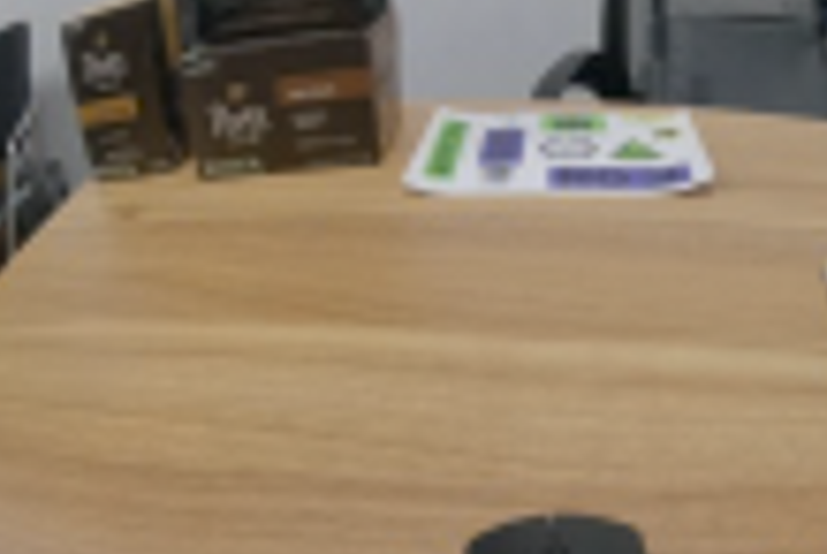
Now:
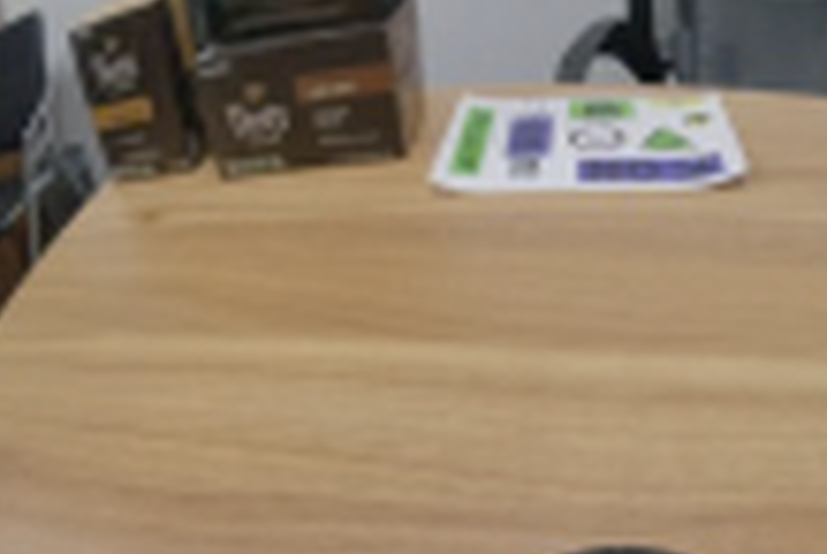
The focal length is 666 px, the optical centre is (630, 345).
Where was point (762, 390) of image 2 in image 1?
[727, 377]
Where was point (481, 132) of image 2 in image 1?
[456, 141]
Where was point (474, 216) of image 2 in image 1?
[445, 216]
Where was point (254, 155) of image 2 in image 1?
[232, 156]
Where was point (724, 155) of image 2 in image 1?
[692, 165]
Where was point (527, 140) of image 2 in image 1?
[499, 149]
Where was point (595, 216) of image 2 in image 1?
[564, 218]
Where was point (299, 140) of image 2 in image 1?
[277, 142]
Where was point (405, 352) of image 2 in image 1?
[374, 338]
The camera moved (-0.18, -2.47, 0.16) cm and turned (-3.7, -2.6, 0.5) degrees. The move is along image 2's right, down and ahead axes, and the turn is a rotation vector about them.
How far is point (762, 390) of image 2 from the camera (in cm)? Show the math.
Same point in image 1: (727, 377)
Lens distortion: small
With the camera's turn undone = (727, 377) rotated by (3.7, 2.6, -0.5) degrees = (758, 333)
Shift in y = 333 − 390 = -57 px
Pixels from centre = 333 − 345 = -12 px
Depth = (focal length × move down − pixels from centre × move ahead) / shift = (666 × (-2.47) − (-12) × 0.16) / (-57) = (-1645.02 − (-1.92)) / (-57) = -1643.1 / (-57) = 28.8 cm
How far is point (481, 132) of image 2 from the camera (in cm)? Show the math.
Same point in image 1: (456, 141)
Lens distortion: too large to triangulate
Depth ≈ 44.7 cm
